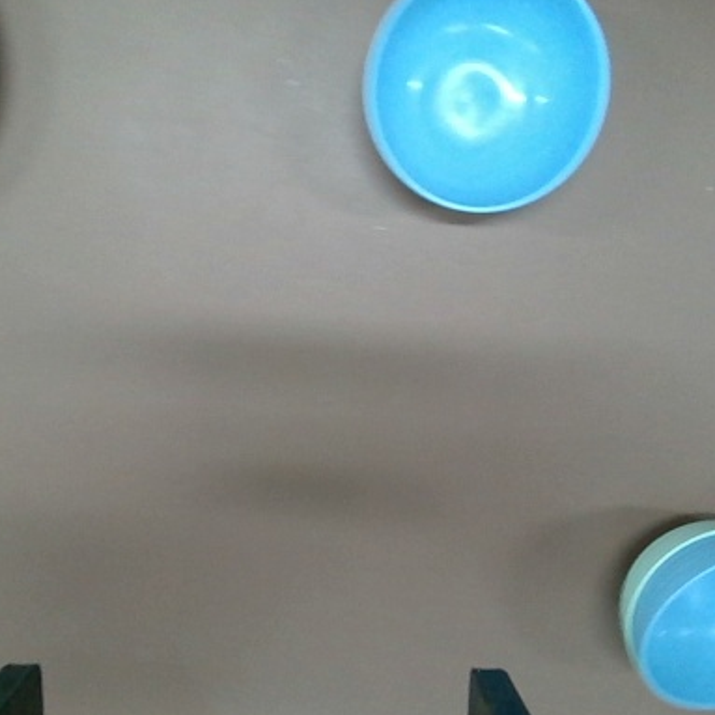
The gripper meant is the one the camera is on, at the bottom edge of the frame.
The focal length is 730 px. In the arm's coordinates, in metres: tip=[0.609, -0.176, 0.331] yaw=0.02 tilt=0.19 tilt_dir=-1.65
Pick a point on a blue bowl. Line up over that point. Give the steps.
Blue bowl: pixel (488, 66)
Going straight down, the gripper lands at: (297, 367)
Gap right in the image ≈ 0.122 m
Gap up in the image ≈ 0.186 m
Image right, in the arm's axes = (cos(yaw), sin(yaw)) = (cos(0.02), sin(0.02)) = (1.000, 0.020)
Image up, in the arm's axes = (-sin(yaw), cos(yaw)) = (-0.020, 1.000)
Move = gap right × image right + gap up × image up = 0.122 × (1.000, 0.020) + 0.186 × (-0.020, 1.000) = (0.118, 0.188) m
Target = tip + move = (0.609, -0.176) + (0.118, 0.188) = (0.727, 0.012) m
Length of the move = √(0.118² + 0.188²) = 0.222 m
Lined up to begin with (within 0.02 m)? 0.222 ≥ 0.02, so no
